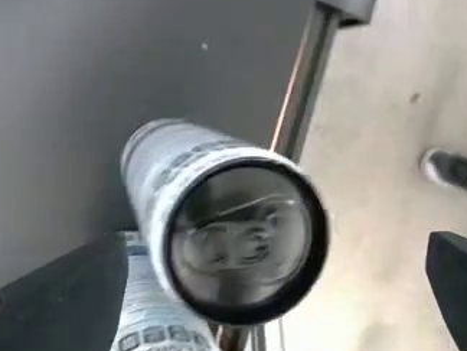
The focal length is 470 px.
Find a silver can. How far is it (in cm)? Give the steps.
Location: (225, 202)
Edge pixels: (189, 304), (246, 143)
Apparent size = sqrt((246 - 189)^2 + (304 - 143)^2) = 171 px
True size: about 5.6 cm
Depth = focal length * true size / apparent size = 470 * 5.6 / 171 = 15.4 cm
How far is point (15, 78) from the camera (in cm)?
26.2
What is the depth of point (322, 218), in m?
0.16
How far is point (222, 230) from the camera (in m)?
0.15
